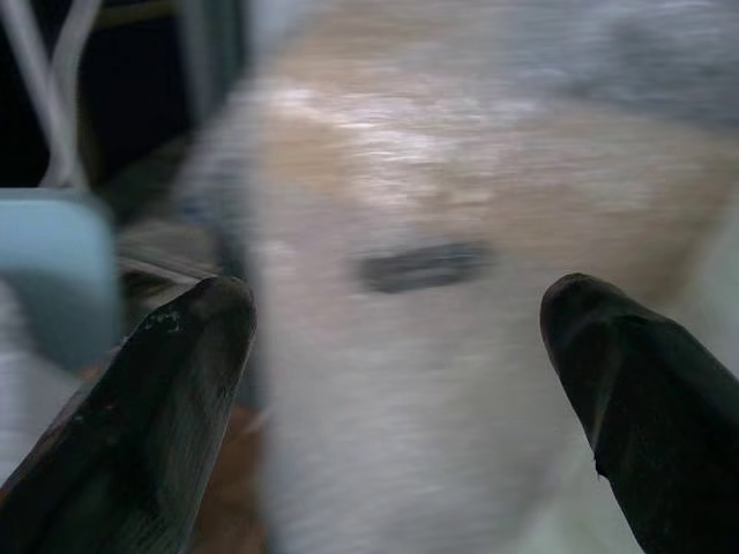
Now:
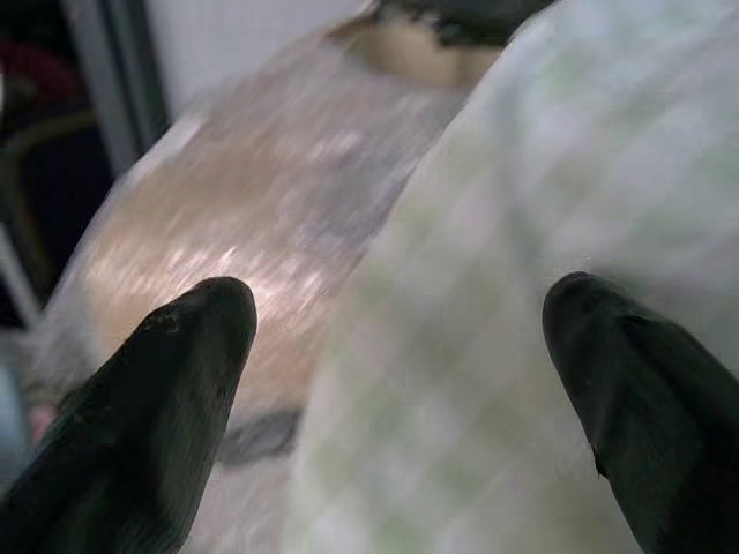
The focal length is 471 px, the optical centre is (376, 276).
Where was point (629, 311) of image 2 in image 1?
on the gripper
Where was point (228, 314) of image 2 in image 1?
on the gripper
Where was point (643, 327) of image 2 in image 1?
on the gripper
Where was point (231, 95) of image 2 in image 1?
out of view
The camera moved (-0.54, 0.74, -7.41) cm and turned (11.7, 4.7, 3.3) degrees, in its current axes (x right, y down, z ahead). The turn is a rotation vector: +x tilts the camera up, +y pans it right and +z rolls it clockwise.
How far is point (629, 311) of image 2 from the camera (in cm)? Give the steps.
Same point in image 1: it moves with the camera, so can't triangulate
Depth by eye: about 8.0 cm
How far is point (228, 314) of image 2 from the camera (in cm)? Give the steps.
Same point in image 1: it moves with the camera, so can't triangulate
Depth by eye: about 9.2 cm
